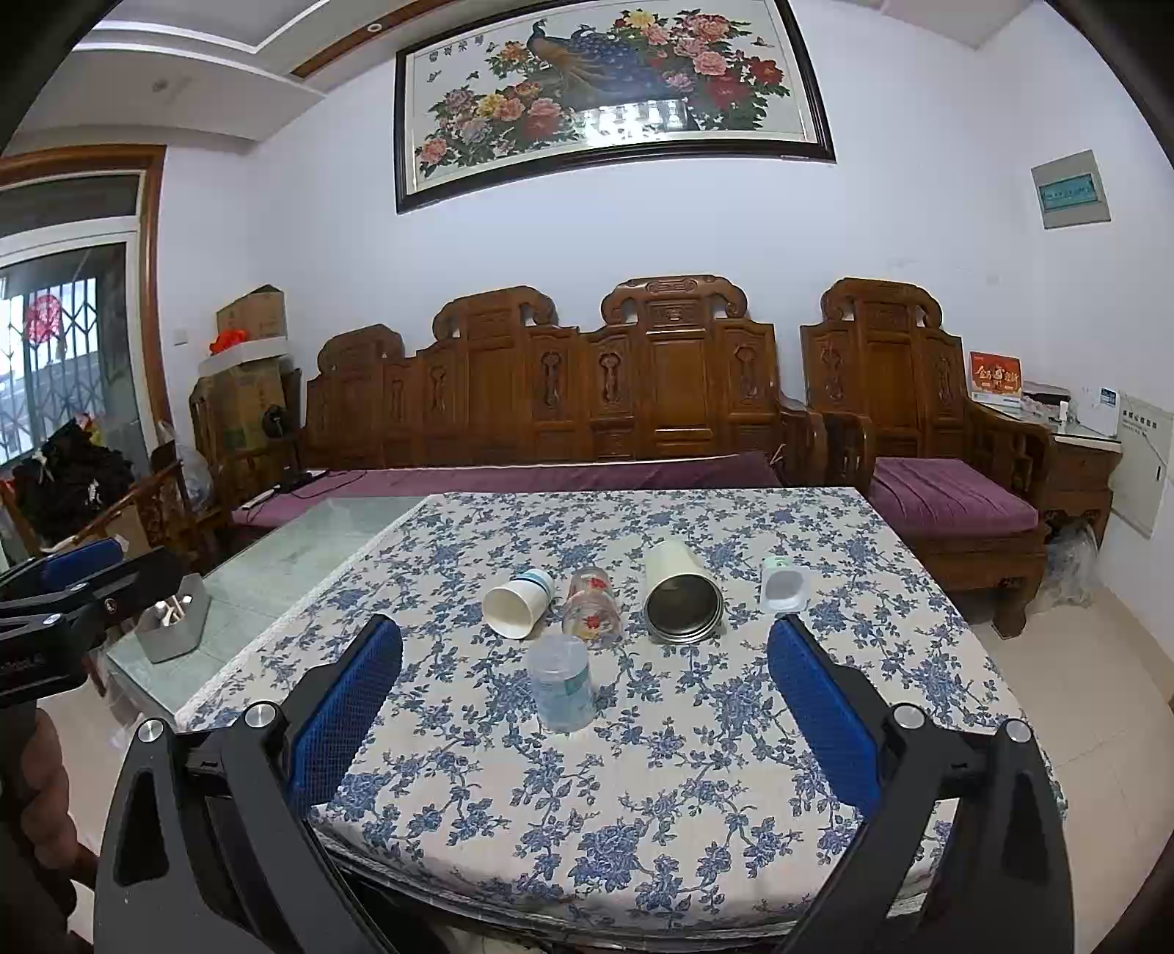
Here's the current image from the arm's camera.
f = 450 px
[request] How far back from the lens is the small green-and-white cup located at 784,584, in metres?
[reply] 0.516 m
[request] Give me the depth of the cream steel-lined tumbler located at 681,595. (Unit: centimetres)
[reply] 51.8 cm
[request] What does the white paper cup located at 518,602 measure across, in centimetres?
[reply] 6.4 cm
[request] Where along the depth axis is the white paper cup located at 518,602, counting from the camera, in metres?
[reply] 0.521 m
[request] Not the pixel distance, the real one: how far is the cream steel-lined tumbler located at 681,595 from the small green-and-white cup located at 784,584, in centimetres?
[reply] 13.4 cm
